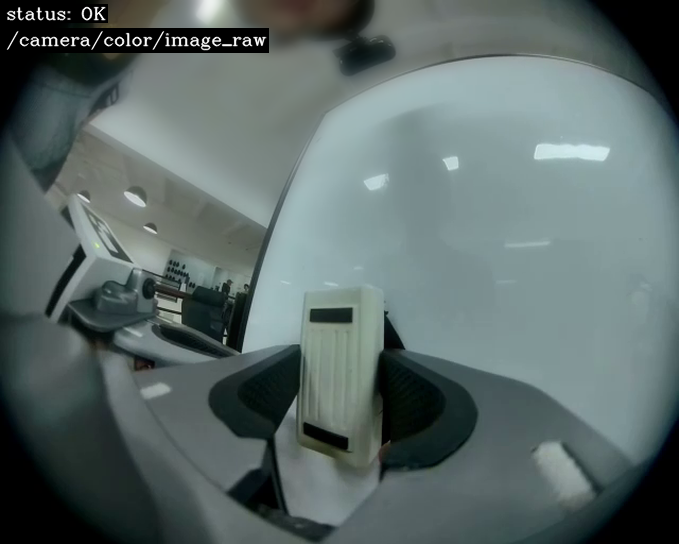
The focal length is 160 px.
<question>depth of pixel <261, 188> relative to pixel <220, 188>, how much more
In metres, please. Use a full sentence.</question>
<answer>The distance from the camera to pixel <261, 188> minus the distance to pixel <220, 188> comes out to 0.56 meters.</answer>
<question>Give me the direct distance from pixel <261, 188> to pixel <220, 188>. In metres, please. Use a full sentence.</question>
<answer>Between pixel <261, 188> and pixel <220, 188>, the distance is 0.69 meters.</answer>
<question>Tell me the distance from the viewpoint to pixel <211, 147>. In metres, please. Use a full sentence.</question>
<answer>From the lens, pixel <211, 147> is about 1.51 meters away.</answer>
